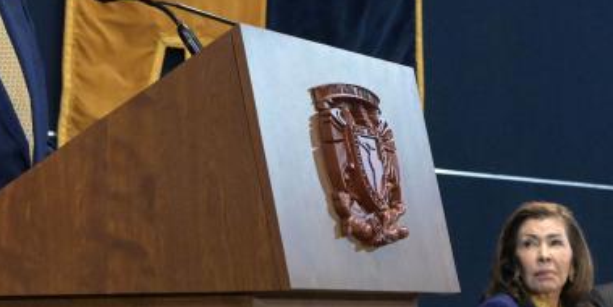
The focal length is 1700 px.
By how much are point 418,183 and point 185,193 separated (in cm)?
38

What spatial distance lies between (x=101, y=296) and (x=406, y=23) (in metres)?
3.21

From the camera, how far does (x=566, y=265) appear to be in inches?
155

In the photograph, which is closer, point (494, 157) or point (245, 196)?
point (245, 196)

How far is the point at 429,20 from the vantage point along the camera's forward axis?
5165mm

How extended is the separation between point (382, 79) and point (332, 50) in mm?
118

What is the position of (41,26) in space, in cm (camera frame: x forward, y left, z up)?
(410, 63, 30)

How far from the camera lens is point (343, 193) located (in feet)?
6.21

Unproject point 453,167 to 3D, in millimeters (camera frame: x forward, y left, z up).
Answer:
(5208, -452, -43)

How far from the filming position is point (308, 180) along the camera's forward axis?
1.85 meters

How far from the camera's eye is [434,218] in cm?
211

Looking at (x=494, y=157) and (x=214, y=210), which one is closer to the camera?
(x=214, y=210)

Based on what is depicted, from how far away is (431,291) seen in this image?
205 centimetres

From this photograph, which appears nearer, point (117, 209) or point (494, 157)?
point (117, 209)

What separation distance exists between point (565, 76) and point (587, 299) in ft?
5.80

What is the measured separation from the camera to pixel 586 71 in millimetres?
5758

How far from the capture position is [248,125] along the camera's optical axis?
1786 millimetres

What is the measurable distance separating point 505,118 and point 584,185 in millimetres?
475

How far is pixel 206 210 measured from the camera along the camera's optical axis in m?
1.80

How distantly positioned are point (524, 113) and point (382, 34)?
800 mm

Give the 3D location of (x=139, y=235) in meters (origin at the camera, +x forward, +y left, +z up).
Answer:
(1.84, 0.18, -0.09)
